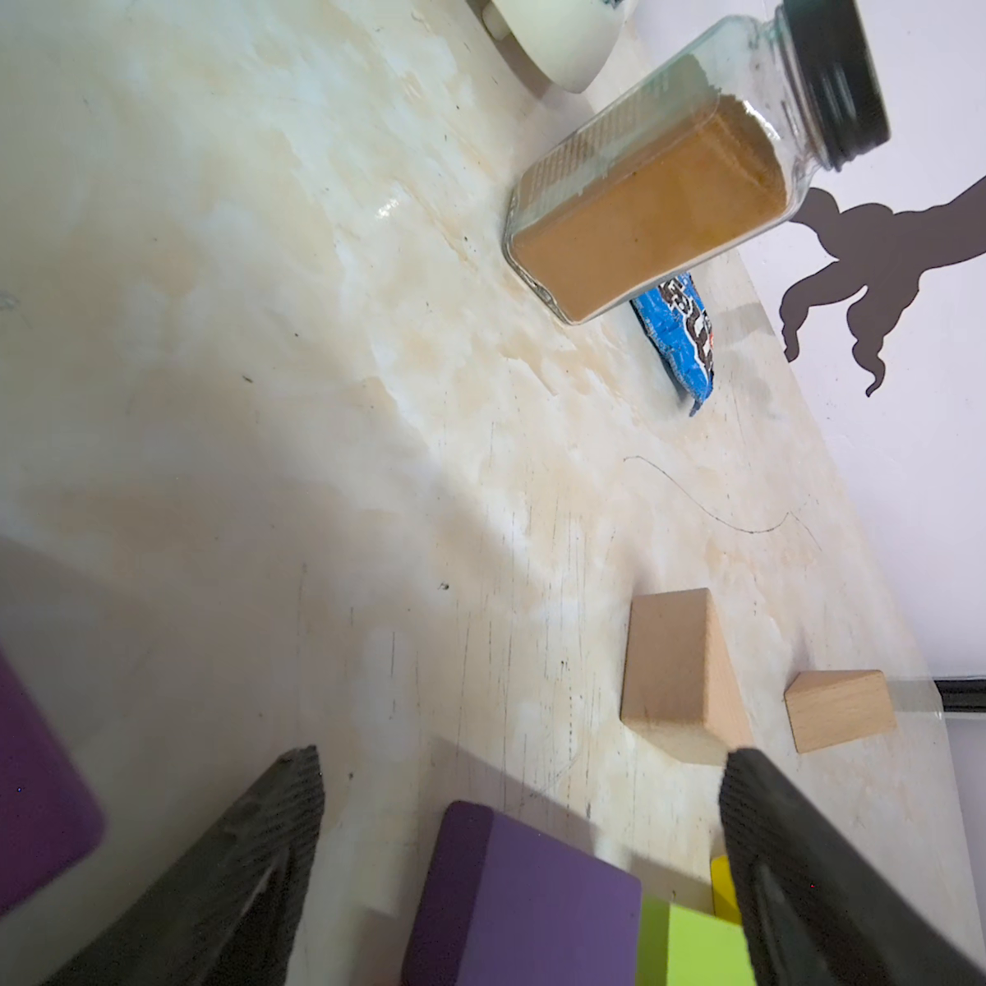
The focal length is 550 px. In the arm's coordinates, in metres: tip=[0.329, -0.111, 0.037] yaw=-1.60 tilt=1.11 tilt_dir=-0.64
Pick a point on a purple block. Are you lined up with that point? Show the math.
Purple block: at (519, 898)
Where the gripper would land if lowered vertically: (394, 769)
Offset right in the picture ≈ 0.023 m
Offset up in the picture ≈ -0.024 m
Picture right, in the arm's axes = (cos(yaw), sin(yaw)) = (cos(-1.60), sin(-1.60)) = (-0.029, -1.000)
Picture up, in the arm's axes = (-sin(yaw), cos(yaw)) = (1.000, -0.029)
Move = offset right × picture right + offset up × picture up = 0.023 × (-0.029, -1.000) + (-0.024) × (1.000, -0.029) = (-0.025, -0.022) m
New position = tip + move = (0.329, -0.111) + (-0.025, -0.022) = (0.304, -0.133) m
Distance to move = √((-0.025)² + (-0.022)²) = 0.033 m
Lined up (within 0.02 m)? 0.033 ≥ 0.02, so no
